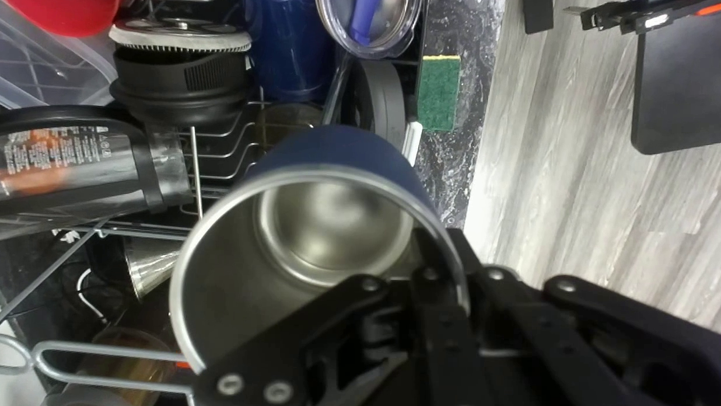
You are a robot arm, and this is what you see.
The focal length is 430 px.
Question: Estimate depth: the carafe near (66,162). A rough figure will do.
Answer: The carafe near (66,162) sits about 35 centimetres away.

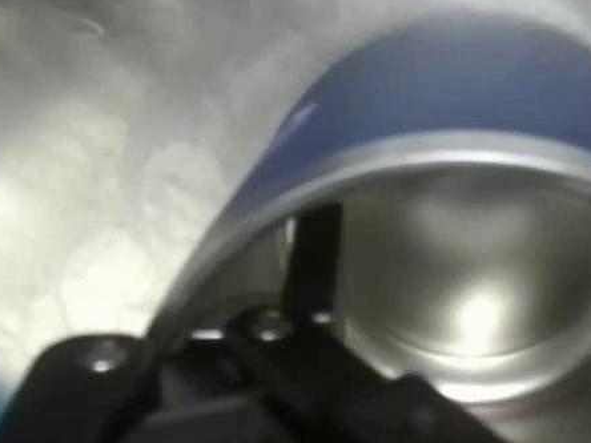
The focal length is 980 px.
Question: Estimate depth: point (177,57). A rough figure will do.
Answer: Point (177,57) sits about 21 centimetres away.

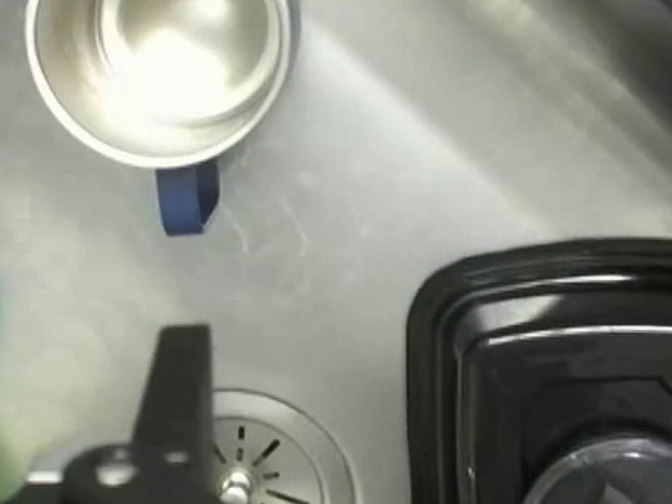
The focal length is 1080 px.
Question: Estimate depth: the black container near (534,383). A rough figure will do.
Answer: The black container near (534,383) sits about 44 centimetres away.

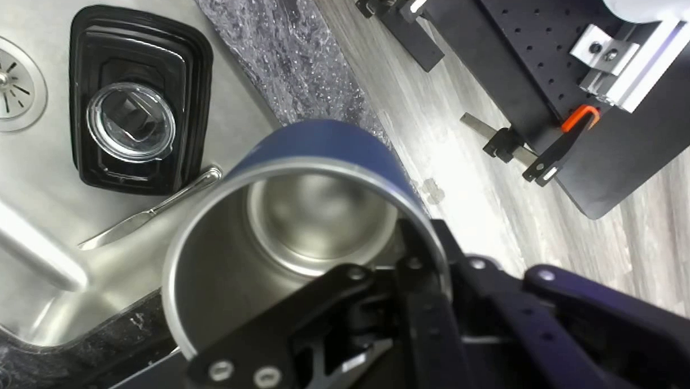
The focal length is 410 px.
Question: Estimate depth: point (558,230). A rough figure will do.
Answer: Point (558,230) sits about 179 centimetres away.

